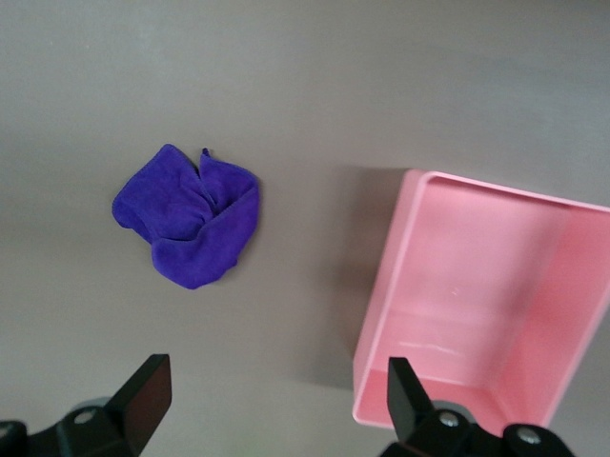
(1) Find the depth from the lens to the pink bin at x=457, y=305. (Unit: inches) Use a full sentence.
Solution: The photo places the pink bin at x=457, y=305 at a depth of 20.5 inches.
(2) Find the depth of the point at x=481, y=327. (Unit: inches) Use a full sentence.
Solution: The photo places the point at x=481, y=327 at a depth of 20.9 inches.
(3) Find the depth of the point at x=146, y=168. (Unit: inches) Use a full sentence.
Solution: The photo places the point at x=146, y=168 at a depth of 18.2 inches.
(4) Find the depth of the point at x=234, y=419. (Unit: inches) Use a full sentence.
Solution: The photo places the point at x=234, y=419 at a depth of 23.1 inches.
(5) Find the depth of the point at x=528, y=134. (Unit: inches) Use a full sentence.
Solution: The photo places the point at x=528, y=134 at a depth of 17.9 inches.
